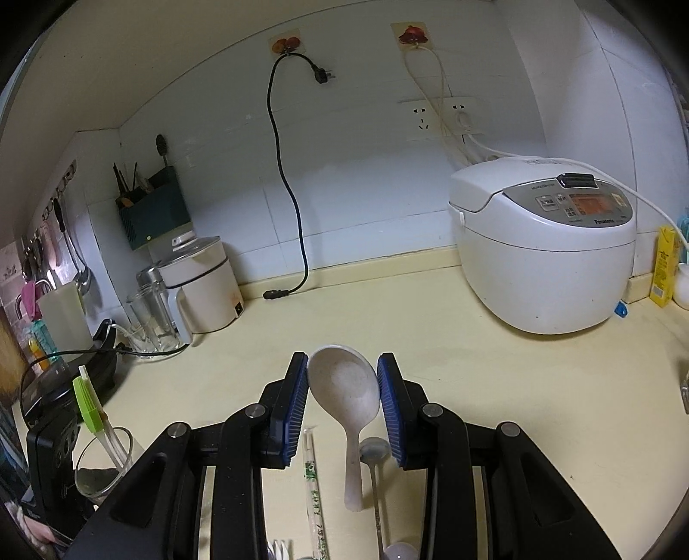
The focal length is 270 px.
**What's the as-the-crow-flies distance from the white rice cooker located at (543, 246) to the metal spoon located at (375, 452), in centimetres?**
25.2 cm

**the white rice cooker located at (543, 246) vs the white rice paddle located at (345, 388), which is further away**
the white rice cooker

**For the log: distance between the spot at pixel (221, 270) and the white electric pot located at (203, 284), in centimetres?**
5.6 cm

**Estimate the real-world distance between the spot at pixel (265, 368) and the white rice paddle located at (345, 388). Use centimetres.**
29.7 cm

**Quick check: how far is the spot at pixel (517, 305) from the spot at pixel (308, 197), in centimetres?**
45.1 cm

